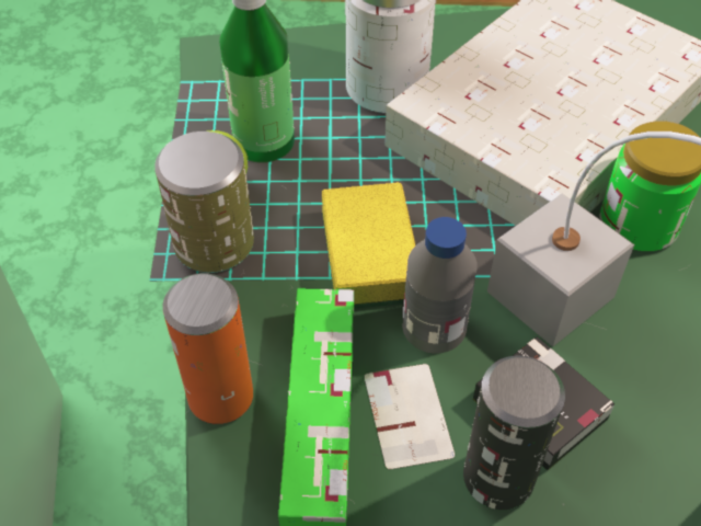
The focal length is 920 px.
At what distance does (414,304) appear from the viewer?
2.387ft

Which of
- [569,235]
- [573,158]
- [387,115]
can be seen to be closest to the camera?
[569,235]

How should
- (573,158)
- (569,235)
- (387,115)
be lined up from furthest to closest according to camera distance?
(387,115), (573,158), (569,235)

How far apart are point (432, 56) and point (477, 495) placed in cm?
51.6

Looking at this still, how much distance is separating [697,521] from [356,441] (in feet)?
0.837

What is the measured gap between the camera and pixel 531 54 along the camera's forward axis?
92.1 centimetres

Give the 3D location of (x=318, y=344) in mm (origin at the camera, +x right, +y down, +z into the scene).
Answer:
(-26, 65, 730)

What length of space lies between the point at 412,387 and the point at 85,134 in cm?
147.1

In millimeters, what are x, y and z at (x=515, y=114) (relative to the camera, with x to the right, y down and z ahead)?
(155, -139, 867)

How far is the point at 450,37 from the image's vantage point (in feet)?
3.366

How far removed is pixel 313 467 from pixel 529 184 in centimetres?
32.0

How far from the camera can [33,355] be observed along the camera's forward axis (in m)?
1.436

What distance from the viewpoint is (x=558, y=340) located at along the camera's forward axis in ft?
2.514

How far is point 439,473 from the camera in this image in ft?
2.292

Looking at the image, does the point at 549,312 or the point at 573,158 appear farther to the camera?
the point at 573,158

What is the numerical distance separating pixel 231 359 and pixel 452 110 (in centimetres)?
35.2

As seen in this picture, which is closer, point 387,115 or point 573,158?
point 573,158

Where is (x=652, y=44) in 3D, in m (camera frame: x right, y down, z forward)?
(0.302, -0.219, 0.930)

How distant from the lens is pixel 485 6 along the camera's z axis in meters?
2.292

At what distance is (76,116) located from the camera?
2048 mm

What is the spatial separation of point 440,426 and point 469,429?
22mm

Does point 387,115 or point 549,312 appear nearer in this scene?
point 549,312

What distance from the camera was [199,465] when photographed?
2.304 ft
